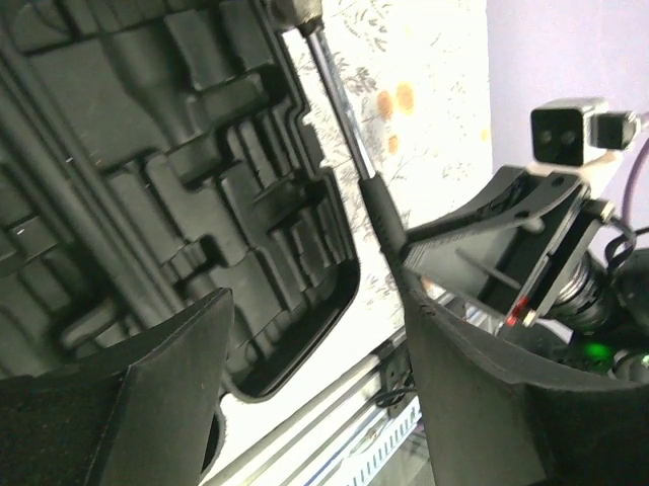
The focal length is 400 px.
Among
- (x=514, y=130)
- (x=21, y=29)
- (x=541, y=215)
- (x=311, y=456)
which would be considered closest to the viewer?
(x=21, y=29)

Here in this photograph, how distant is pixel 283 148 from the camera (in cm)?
26.0

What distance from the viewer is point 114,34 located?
7.57 inches

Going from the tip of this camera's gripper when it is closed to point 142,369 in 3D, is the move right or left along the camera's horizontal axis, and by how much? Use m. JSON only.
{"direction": "left", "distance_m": 0.032}

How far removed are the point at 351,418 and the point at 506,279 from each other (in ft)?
0.723

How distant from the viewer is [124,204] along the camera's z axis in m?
0.190

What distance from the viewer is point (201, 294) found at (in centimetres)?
23.2

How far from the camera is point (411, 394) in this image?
446 millimetres

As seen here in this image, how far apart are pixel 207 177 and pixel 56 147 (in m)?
0.078

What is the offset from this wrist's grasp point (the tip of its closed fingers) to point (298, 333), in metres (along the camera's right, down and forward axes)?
(-0.017, 0.045, 0.145)

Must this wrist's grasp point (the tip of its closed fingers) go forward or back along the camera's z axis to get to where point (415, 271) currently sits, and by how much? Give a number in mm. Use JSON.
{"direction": "forward", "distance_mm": 75}

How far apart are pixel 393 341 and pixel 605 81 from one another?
0.465 m

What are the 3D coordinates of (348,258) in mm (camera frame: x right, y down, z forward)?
(17, 8, 313)

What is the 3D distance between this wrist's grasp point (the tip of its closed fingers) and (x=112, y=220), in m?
0.106

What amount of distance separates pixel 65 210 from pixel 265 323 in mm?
144

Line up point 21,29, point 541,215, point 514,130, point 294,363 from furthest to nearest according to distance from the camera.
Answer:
point 514,130 → point 294,363 → point 541,215 → point 21,29

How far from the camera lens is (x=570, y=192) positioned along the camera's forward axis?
23.2 cm

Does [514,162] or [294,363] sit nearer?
[294,363]

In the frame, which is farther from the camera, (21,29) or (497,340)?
(21,29)

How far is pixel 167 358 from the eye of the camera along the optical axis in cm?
8.7

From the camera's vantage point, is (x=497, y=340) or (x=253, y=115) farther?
(x=253, y=115)

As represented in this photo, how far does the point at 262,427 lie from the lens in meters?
0.297

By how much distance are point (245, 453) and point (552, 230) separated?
0.260 meters

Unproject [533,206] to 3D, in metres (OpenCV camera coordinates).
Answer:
(0.125, -0.026, 0.236)

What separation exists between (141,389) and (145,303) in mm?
130

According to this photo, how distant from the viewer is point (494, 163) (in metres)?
0.647

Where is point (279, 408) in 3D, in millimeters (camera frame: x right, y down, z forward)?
(-37, 126, 309)
